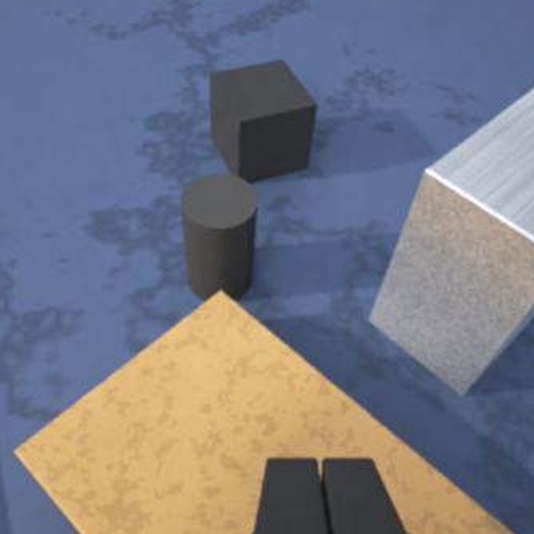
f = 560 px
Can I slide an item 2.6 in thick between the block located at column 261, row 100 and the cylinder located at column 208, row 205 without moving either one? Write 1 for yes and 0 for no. 0
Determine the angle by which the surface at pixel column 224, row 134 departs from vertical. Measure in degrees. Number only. 0
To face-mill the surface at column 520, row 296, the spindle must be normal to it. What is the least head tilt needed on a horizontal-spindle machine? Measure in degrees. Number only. 0
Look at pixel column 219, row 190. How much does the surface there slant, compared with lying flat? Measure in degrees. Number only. 0
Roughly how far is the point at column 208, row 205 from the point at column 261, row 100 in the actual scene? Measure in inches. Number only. 2.5
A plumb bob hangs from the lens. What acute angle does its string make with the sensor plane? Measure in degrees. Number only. 51
